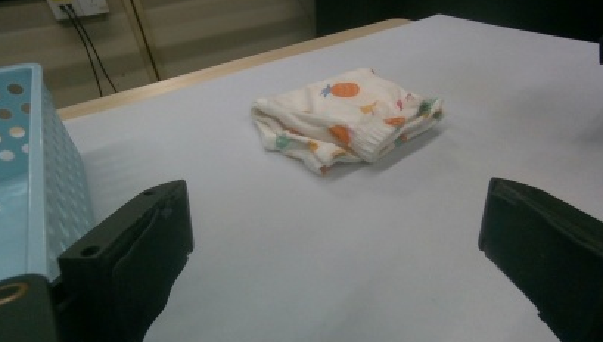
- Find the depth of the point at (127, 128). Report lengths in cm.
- Approx. 32.8 cm.
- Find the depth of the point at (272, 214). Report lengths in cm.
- Approx. 22.3 cm.
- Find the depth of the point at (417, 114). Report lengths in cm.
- Approx. 26.5 cm.
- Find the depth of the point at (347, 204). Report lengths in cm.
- Approx. 22.8 cm.
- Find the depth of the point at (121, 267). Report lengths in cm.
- Approx. 6.3 cm.
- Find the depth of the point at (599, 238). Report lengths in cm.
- Approx. 6.1 cm.
